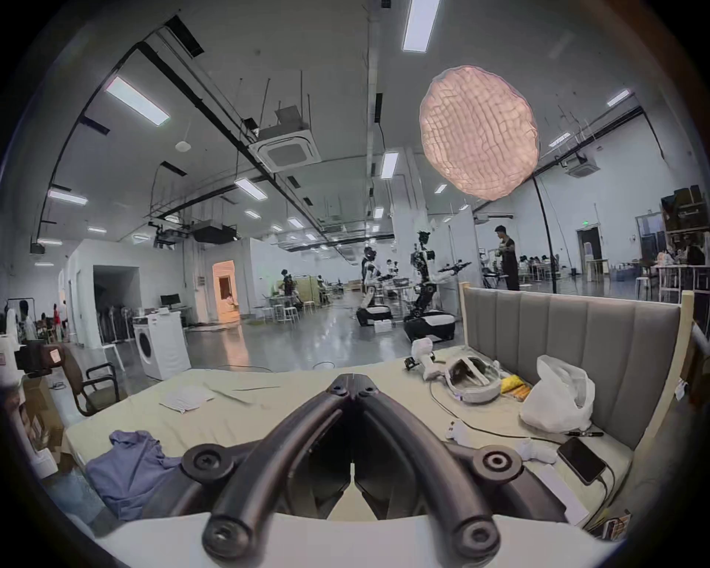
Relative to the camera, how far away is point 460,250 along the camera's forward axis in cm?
310.9

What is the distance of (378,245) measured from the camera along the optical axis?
25.837 ft

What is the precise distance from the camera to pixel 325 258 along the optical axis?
26.024ft

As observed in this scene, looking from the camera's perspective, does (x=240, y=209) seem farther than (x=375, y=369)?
Yes

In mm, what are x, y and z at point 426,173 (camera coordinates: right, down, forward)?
(2697, -4200, 6977)

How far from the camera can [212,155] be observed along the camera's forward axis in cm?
453.3

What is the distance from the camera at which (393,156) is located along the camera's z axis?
3.86 meters

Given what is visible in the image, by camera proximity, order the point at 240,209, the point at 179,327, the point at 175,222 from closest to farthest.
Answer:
1. the point at 179,327
2. the point at 175,222
3. the point at 240,209

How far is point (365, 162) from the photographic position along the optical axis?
662.1cm

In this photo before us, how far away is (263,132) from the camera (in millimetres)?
2646

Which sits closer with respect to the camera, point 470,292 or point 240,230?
point 470,292

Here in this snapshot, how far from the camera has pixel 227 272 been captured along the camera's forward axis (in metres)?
7.01

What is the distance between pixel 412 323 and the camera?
2.73 m

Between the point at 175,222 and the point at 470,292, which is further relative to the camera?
the point at 175,222

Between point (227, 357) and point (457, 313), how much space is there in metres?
4.12

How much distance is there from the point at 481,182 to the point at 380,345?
246.5 centimetres

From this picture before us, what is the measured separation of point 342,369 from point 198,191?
27.916 feet

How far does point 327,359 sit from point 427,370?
6.566 ft

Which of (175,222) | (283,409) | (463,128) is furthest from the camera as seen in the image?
(175,222)

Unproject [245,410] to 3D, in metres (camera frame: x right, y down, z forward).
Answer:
(-0.468, 0.537, 0.713)

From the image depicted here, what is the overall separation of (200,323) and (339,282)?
5501mm

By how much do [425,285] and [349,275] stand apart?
5.27m

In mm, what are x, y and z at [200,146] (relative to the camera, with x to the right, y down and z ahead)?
(-4348, -3867, 3996)
